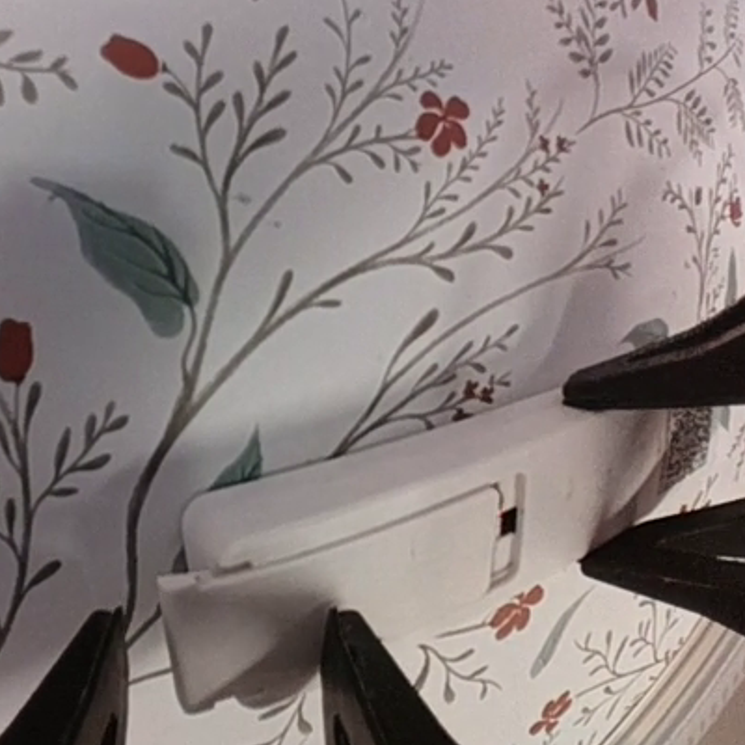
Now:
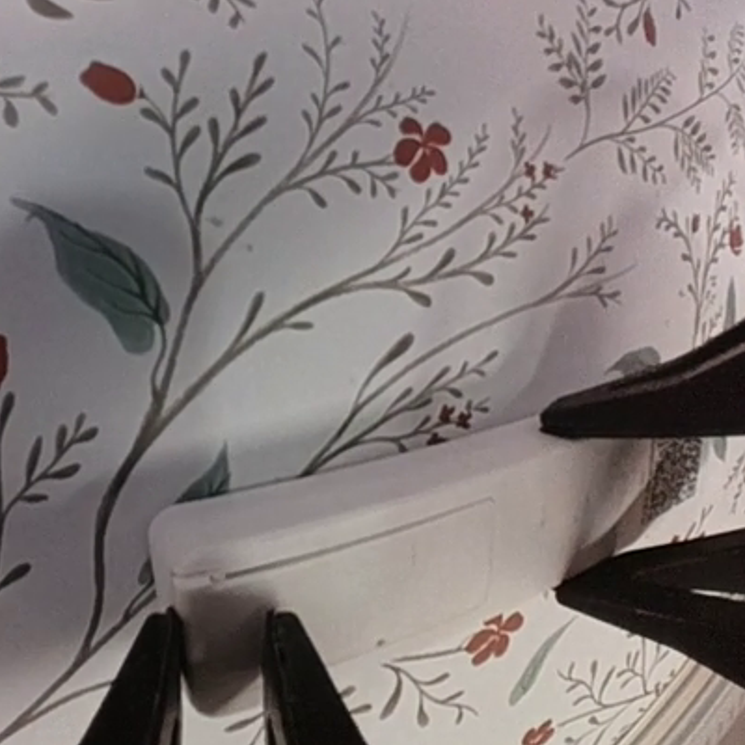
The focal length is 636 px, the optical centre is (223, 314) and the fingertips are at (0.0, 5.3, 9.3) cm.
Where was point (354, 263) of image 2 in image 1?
[380, 239]
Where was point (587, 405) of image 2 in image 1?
[610, 376]
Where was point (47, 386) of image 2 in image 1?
[74, 374]
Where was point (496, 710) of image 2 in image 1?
[518, 683]
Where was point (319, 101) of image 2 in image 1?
[341, 75]
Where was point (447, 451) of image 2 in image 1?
[476, 427]
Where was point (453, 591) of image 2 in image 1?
[484, 567]
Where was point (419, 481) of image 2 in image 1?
[452, 458]
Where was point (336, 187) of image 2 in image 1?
[360, 162]
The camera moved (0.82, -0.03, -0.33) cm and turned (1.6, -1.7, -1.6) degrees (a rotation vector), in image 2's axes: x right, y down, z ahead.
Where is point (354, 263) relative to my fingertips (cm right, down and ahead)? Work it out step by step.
Same point in image 1: (380, 239)
Lens distortion: small
Without the rotation = (380, 239) rotated by (-1.6, 1.7, 1.6) degrees = (402, 261)
Shift in x = 402 - 354 = 48 px
Pixels from centre = 402 - 223 = 179 px
Depth = (focal length × move right - pixels from centre × move ahead) / shift = (636 × 0.82 - 179 × (-0.33)) / 48 = (521.52 - (-59.07)) / 48 = 580.59 / 48 = 12.1 cm
Right of the camera = (x - centre x) × depth / focal length = (354 - 223) × 12.1 / 636 = 2.5 cm
Down from the camera = (y - centre y) × depth / focal length = (263 - 314) × 12.1 / 636 = -1.0 cm
From the fingertips = (right, down, depth) - fingertips = (2.5, -1.0, 12.1) - (0.0, 5.3, 9.3) = (2.5, -6.3, 2.8) cm
Would the fingertips close on that exact spot? no
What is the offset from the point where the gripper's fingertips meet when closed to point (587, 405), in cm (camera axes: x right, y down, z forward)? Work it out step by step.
Same point in image 1: (610, 376)
Lens distortion: too large to triangulate
Depth by eye ≈ 11.0 cm
Right of the camera ≈ 7.1 cm
Down from the camera ≈ 1.8 cm
From the fingertips = (right, down, depth) - fingertips = (7.1, 1.8, 11.0) - (0.0, 5.3, 9.3) = (7.1, -3.5, 1.7) cm
Would the fingertips close on that exact spot? no
